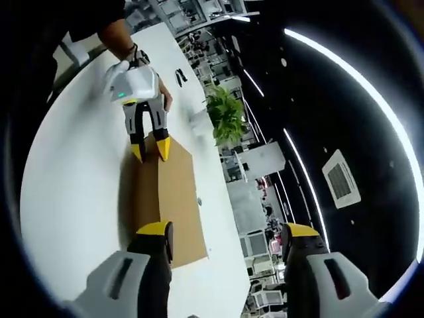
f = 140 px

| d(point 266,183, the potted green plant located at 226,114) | 522.5 cm |
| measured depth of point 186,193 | 32.0 cm |
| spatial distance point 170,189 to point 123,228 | 13.3 cm |
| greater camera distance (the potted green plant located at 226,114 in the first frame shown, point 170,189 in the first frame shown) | The potted green plant located at 226,114 in the first frame shown |
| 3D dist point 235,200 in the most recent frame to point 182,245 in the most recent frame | 99.7 cm |
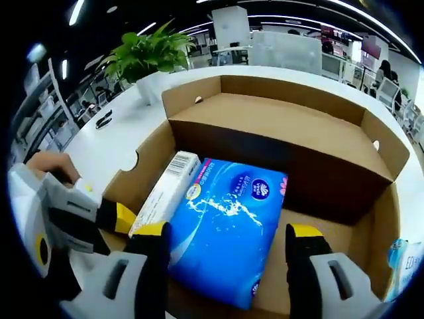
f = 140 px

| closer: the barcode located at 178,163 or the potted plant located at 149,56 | The barcode |
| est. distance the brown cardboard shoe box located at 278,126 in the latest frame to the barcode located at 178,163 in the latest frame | 11.7 cm |
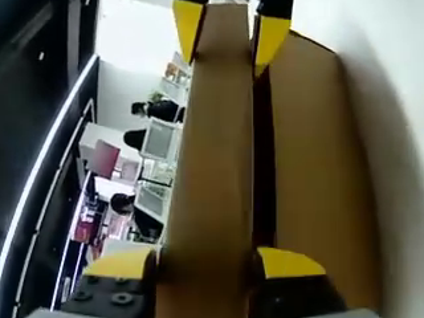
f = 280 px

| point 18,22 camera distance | 238.5 cm |
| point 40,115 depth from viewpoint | 363.2 cm |
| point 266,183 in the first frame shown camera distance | 550.0 cm |
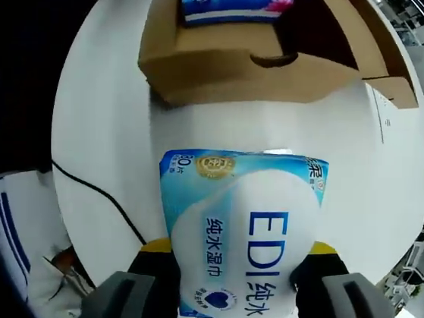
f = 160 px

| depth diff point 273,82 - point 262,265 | 4.8 cm |
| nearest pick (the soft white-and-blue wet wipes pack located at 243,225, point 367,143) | The soft white-and-blue wet wipes pack located at 243,225 |
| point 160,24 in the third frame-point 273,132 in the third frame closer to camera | Point 273,132 in the third frame |
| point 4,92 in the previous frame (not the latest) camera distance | 257.0 cm |
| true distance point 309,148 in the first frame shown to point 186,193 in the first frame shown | 360.4 cm |
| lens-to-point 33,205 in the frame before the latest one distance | 419.4 cm |
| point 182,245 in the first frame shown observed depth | 22.1 cm |
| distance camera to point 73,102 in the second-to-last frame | 485.3 cm |
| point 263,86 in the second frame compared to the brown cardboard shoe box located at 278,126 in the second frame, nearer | The brown cardboard shoe box located at 278,126 in the second frame |
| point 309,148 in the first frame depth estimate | 304.7 cm |
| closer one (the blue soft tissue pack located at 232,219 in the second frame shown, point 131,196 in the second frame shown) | The blue soft tissue pack located at 232,219 in the second frame shown |
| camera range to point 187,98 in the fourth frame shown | 13.5 cm |
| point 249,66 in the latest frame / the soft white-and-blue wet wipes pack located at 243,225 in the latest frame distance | 9.0 cm |
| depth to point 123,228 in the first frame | 19.7 cm |
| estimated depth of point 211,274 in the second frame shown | 8.0 cm |
